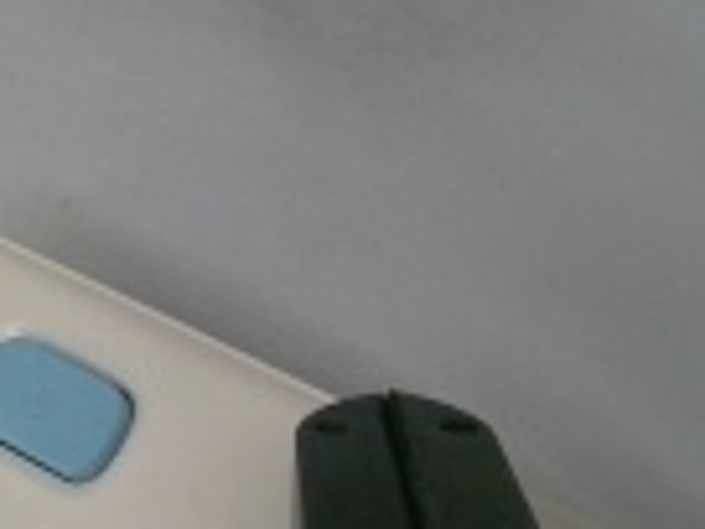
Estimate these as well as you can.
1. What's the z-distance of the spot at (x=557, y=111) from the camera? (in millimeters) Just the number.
162
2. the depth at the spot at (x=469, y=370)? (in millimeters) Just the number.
147
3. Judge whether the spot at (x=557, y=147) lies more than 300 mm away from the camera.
no
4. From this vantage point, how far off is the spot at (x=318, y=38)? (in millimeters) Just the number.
171
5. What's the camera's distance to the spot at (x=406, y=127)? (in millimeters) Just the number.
163
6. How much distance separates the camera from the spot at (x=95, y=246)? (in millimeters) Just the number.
160
